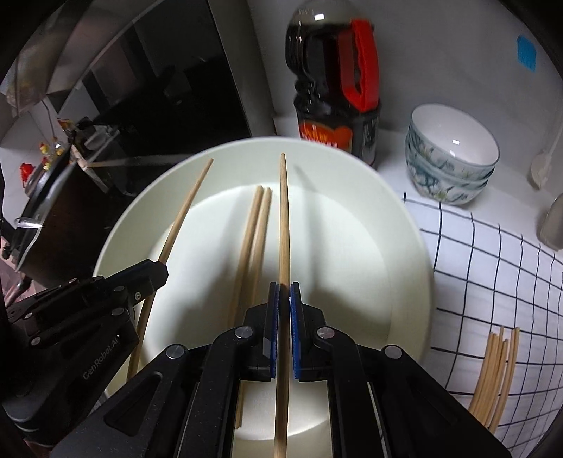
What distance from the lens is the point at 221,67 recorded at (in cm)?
19.5

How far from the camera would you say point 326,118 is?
194mm

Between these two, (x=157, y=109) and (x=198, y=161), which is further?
(x=157, y=109)

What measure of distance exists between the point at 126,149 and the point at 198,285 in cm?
49.0

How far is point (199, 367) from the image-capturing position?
0.208 ft

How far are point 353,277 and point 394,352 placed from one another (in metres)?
0.119

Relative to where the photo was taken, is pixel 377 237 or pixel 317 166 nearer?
pixel 377 237

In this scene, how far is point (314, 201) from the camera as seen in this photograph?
0.740ft

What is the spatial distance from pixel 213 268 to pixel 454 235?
0.264m

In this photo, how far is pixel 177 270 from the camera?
0.698ft

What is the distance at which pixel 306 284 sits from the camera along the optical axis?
0.183 metres

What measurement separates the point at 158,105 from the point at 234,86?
0.166m

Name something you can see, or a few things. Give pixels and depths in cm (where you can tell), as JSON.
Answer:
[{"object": "white bowl", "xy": [405, 246], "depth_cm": 13.9}, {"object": "checked cloth", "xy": [493, 265]}]

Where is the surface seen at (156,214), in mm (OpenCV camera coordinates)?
(-150, -30, 226)

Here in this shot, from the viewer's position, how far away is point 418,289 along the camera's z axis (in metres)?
0.118

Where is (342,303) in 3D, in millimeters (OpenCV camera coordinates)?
(49, 52, 170)

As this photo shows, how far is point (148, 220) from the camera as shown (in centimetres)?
22.0

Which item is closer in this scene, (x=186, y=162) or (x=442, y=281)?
(x=442, y=281)
